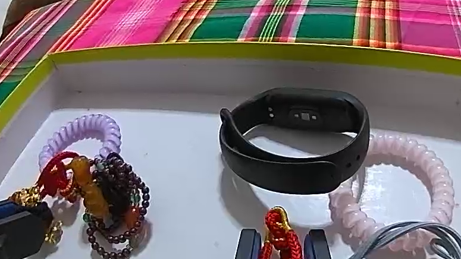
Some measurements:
<question>When the white green-rimmed tray @ [164, 95] is moved to the black wristband, does it go right or left in the photo?</question>
<answer>Right</answer>
<question>Quick check: is the black wristband less than 110 mm wide?</question>
<answer>Yes</answer>
